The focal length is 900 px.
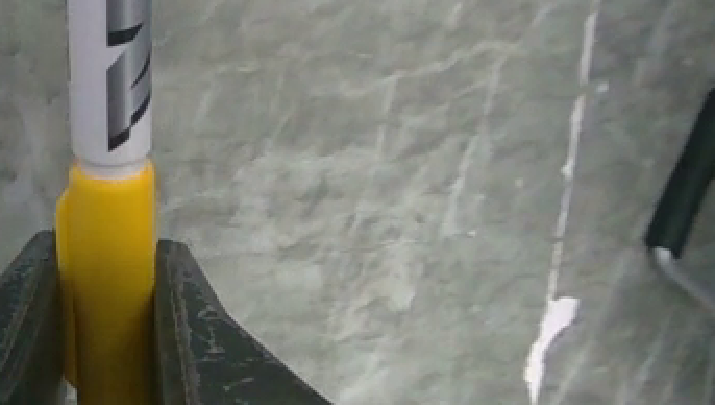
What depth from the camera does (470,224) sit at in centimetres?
24.6

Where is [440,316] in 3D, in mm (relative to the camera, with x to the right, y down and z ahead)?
(20, 29, 246)

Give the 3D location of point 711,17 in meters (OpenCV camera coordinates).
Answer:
(0.103, -0.055, 0.293)

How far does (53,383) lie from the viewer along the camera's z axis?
0.107 meters

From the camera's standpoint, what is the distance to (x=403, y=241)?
9.18 inches

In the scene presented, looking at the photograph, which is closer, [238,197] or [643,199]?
[238,197]

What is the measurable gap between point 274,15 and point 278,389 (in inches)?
4.99

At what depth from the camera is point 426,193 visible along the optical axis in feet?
0.773

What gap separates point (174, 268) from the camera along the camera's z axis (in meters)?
0.123

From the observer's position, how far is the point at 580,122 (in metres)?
0.266

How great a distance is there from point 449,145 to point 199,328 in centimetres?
14.4

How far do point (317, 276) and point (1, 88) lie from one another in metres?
0.089

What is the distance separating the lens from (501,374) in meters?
0.264

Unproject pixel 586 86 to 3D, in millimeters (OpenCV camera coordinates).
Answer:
(61, -32, 265)

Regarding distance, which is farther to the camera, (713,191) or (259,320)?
(713,191)

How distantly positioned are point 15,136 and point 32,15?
2.4 centimetres

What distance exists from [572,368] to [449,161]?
8.1 centimetres

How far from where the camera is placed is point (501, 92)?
0.245 meters

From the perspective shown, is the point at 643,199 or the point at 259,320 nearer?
the point at 259,320

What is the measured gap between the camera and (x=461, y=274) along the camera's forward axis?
24.8 cm

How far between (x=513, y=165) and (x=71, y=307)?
0.515ft
